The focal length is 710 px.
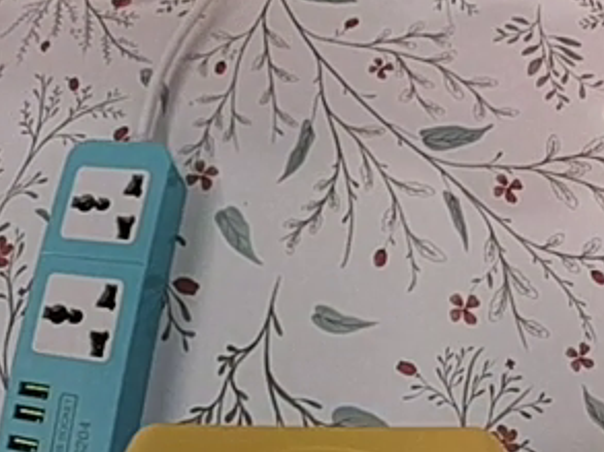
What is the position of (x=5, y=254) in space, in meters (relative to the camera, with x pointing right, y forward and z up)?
(-0.141, 0.314, -0.011)

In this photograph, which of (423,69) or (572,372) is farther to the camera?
(423,69)

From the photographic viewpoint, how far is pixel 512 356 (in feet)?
0.92

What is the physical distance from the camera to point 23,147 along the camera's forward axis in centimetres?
33.8

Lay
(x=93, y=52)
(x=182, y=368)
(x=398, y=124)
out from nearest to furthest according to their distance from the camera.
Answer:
1. (x=182, y=368)
2. (x=398, y=124)
3. (x=93, y=52)

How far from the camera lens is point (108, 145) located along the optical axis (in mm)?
301

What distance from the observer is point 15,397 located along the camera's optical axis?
0.26 m

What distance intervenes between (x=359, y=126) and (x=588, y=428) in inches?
6.72

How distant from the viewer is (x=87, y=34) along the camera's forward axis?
0.37 m

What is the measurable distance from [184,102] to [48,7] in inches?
4.59

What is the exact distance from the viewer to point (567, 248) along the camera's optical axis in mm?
301

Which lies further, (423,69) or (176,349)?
(423,69)

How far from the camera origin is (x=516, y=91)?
33.6 cm

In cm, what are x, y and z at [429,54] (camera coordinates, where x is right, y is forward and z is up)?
(6.4, 34.8, 8.8)

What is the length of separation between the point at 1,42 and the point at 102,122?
0.312ft

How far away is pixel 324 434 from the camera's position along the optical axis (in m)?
0.10

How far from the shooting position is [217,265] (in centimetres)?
30.6

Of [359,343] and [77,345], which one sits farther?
[359,343]

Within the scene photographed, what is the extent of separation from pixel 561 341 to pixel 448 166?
9.5 centimetres

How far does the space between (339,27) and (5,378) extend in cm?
23.7

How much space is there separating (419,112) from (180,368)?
163 millimetres

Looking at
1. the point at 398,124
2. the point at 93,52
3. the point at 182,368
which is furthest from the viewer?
the point at 93,52

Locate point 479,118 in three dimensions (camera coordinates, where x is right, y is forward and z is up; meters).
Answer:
(0.085, 0.330, 0.053)
